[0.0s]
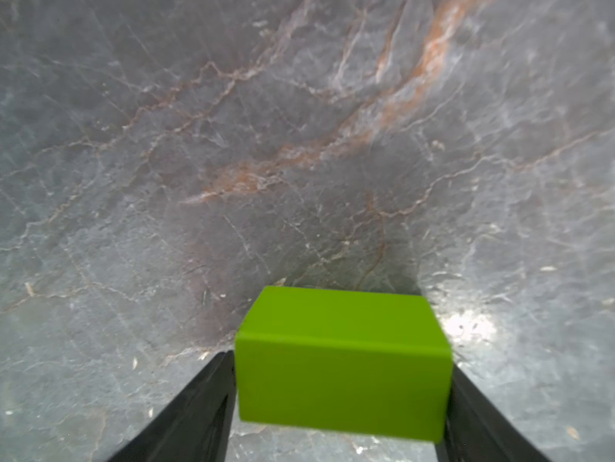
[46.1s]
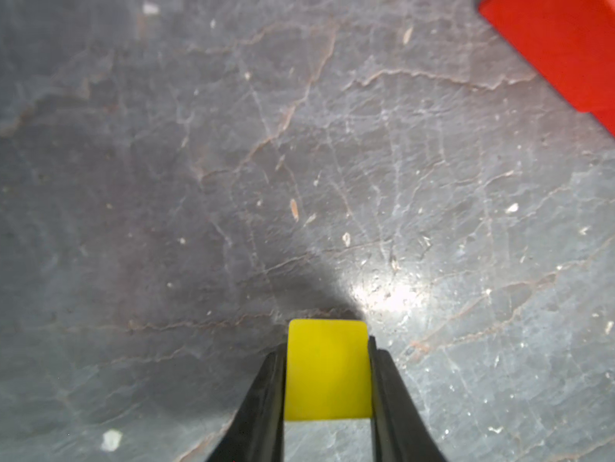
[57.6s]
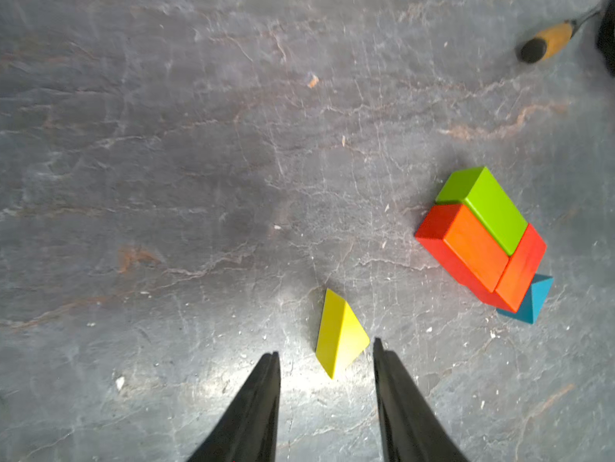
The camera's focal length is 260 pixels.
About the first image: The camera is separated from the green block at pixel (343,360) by 7.5 centimetres.
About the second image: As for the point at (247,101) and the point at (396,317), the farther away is the point at (396,317).
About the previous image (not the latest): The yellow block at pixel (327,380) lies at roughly 8.6 centimetres from the camera.
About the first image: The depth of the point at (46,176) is 10.6 centimetres.
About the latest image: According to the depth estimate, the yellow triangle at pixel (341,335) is 14.7 centimetres from the camera.
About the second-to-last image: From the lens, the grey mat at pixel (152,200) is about 8.3 centimetres away.
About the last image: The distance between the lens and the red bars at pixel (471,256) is 16.9 centimetres.
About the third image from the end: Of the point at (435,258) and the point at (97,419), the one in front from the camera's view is the point at (435,258).
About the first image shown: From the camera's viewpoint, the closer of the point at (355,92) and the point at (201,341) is the point at (355,92).
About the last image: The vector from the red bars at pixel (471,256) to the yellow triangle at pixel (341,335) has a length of 10.3 centimetres.
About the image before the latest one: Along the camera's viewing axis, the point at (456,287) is 10.3 centimetres out.
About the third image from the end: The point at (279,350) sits 7.8 centimetres from the camera.
